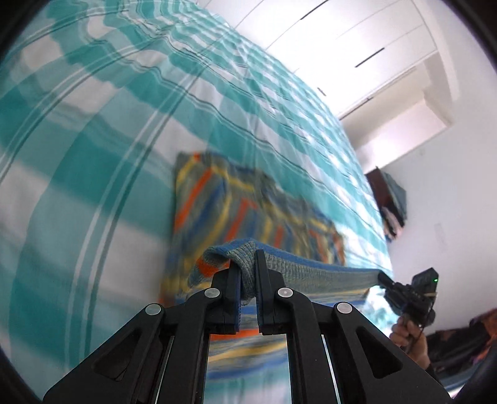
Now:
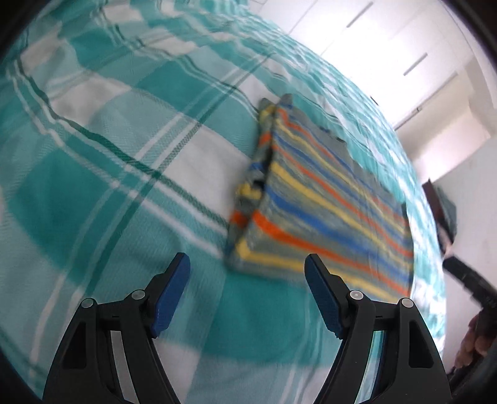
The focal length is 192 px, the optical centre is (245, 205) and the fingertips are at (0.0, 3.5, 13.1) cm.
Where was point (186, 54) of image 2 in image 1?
[97, 113]
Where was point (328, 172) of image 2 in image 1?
[248, 229]
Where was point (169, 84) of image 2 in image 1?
[83, 168]
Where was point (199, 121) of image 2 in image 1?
[117, 212]
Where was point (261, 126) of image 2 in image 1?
[176, 196]
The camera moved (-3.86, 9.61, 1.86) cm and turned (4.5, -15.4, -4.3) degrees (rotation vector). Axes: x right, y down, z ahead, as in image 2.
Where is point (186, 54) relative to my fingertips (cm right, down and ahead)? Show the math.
In image 1: (97, 113)
Lens distortion: too large to triangulate
Depth by eye ~ 19.8 cm
Right of the camera ~ -8.4 cm
Down from the camera ~ -21.2 cm
Offset = (right, down, depth) - fingertips = (-8.4, -21.2, 19.8) - (0.0, 3.5, 13.1) = (-8.4, -24.7, 6.7) cm
If I closed now, would that point be between the fingertips? no
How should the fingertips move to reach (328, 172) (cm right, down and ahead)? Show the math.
In image 1: (248, 229)
Lens distortion: small
With the camera's turn undone = (248, 229) rotated by (-4.5, 15.4, 4.3) degrees = (299, 248)
Parallax in y = 248 - 172 = 76 px
Pixels from centre = 248 - 205 = 43 px
Depth = (focal length * move down - pixels from centre * move ahead) / parallax = (192 * 9.61 - 43 * 1.86) / 76 = (1845.12 - 79.98) / 76 = 1765.14 / 76 = 23.2 cm
Right of the camera ~ 10.9 cm
Down from the camera ~ -4.4 cm
Offset = (right, down, depth) - fingertips = (10.9, -4.4, 23.2) - (0.0, 3.5, 13.1) = (10.9, -7.9, 10.1) cm
If I closed now, would that point be between the fingertips? no
